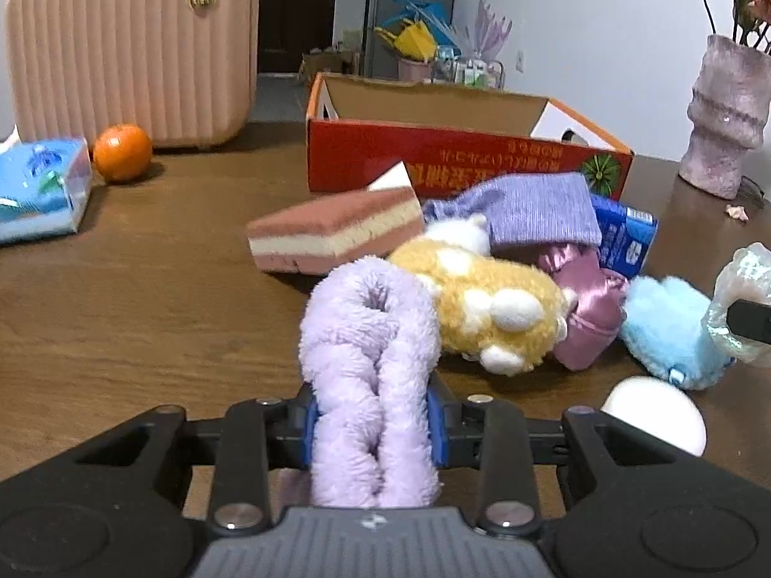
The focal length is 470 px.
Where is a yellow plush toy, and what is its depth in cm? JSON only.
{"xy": [501, 311], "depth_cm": 21.1}
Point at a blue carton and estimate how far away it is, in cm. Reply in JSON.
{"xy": [24, 191], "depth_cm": 29.5}
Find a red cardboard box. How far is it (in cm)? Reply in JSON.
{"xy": [456, 138], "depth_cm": 39.9}
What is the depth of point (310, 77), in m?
3.930
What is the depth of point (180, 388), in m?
0.221
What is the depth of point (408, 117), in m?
0.609
